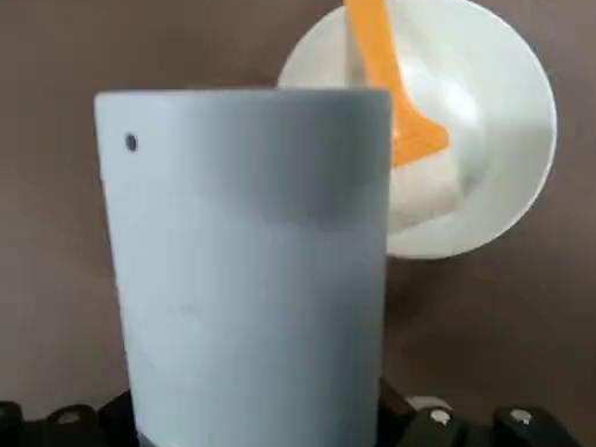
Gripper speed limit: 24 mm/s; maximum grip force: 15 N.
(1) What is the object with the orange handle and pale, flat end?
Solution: It is a flat brush with pale bristles.
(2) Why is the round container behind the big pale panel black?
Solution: It isn't black; it's white.
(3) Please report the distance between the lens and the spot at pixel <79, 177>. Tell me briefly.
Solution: The depth is 235 millimeters.
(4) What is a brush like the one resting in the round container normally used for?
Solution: It is normally used for spreading a liquid, such as oil or sauce, over a surface.
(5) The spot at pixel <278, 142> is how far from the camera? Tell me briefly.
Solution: Roughly 67 millimeters.
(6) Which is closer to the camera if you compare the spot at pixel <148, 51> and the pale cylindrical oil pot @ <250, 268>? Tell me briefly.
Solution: The pale cylindrical oil pot @ <250, 268> is nearer.
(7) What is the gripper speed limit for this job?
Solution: The gripper speed limit is 24 mm/s.
